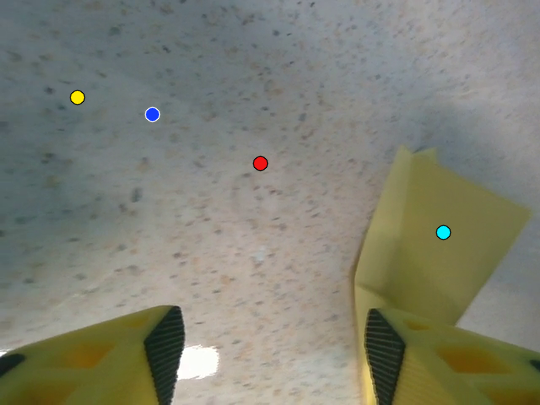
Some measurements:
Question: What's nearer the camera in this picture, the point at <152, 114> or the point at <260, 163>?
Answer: the point at <152, 114>

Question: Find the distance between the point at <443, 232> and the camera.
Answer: 226 mm

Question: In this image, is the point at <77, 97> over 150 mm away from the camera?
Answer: nope

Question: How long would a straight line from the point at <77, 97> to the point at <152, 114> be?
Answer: 24 mm

